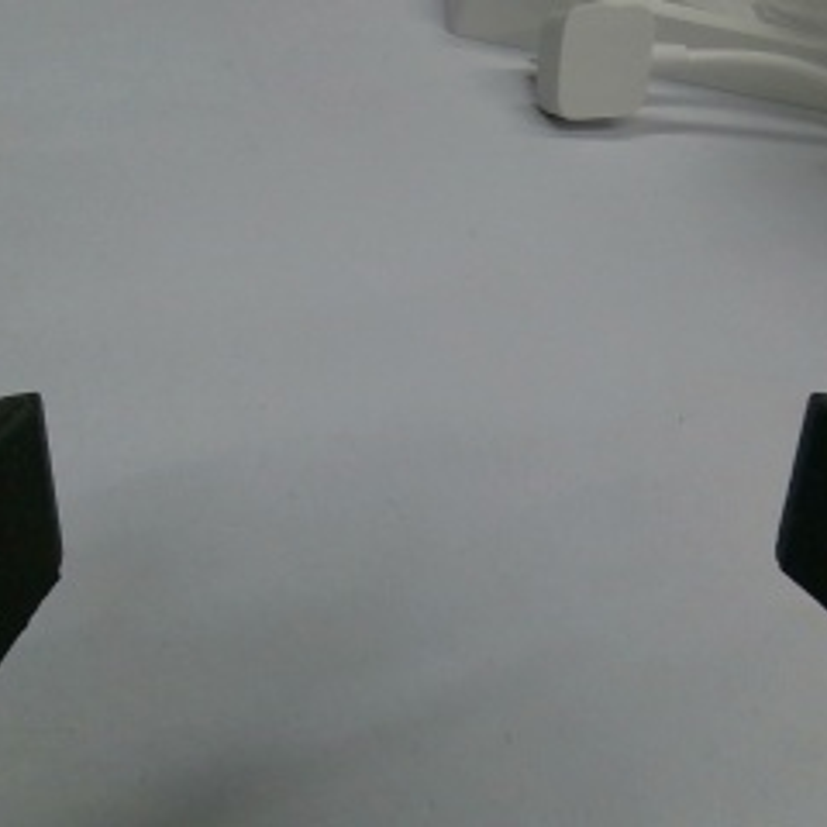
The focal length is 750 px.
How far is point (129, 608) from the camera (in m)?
0.144
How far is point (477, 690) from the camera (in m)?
0.147
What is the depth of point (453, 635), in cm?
15.2
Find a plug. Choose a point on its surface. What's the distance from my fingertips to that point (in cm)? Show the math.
Where the fingertips would meet: pixel (435, 427), depth ≈ 11.2 cm
Plug: pixel (594, 60), depth ≈ 25.5 cm
Forward = object depth − fingertip depth = 25.5 − 11.2 = 14.3 cm
Right of the fingertips ≈ 6.7 cm
Down from the fingertips ≈ -12.3 cm
Distance = √(forward² + right² + down²) = √(14.3² + 6.7² + (-12.3)²) = 20.0 cm
